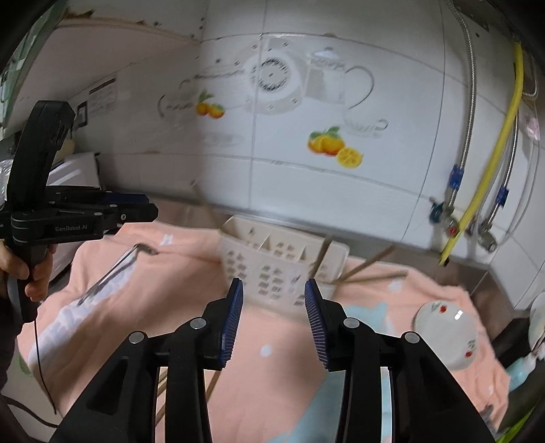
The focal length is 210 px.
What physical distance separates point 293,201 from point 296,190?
0.024m

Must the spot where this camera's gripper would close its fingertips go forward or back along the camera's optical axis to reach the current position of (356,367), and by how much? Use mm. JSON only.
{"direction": "back", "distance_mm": 76}

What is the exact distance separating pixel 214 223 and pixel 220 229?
0.445ft

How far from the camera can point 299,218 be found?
0.418 metres

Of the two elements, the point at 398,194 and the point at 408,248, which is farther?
the point at 408,248

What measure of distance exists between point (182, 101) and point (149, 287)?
1.271 feet

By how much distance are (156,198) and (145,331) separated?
0.314 metres

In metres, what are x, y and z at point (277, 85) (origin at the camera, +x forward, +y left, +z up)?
(0.293, -0.009, 0.248)

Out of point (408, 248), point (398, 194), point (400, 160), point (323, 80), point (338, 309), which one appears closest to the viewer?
point (338, 309)

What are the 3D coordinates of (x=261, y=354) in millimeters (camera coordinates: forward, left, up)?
(289, 16, -193)

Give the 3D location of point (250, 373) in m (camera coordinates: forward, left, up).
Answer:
(0.261, 0.031, -0.211)

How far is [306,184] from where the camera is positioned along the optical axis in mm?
377

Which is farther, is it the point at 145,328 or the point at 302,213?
the point at 302,213

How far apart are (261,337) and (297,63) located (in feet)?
1.508

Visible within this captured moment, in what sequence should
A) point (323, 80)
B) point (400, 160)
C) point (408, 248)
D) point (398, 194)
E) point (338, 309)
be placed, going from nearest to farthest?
1. point (338, 309)
2. point (323, 80)
3. point (400, 160)
4. point (398, 194)
5. point (408, 248)

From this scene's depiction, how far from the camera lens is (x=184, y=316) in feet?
1.076

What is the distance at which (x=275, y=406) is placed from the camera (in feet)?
0.714

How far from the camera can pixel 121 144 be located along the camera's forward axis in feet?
1.406

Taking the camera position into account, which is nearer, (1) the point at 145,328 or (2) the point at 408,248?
(1) the point at 145,328

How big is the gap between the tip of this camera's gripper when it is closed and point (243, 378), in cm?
22.1

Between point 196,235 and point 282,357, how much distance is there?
31.1 centimetres

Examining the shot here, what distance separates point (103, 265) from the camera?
1.194 feet

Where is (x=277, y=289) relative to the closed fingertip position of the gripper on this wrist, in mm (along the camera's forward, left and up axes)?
(187, -7, -52)

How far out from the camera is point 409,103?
0.245 metres

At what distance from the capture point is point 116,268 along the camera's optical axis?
1.242 ft

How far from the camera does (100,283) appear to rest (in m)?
0.339

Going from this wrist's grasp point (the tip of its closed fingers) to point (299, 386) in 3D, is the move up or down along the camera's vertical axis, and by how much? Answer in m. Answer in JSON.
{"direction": "down", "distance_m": 0.191}
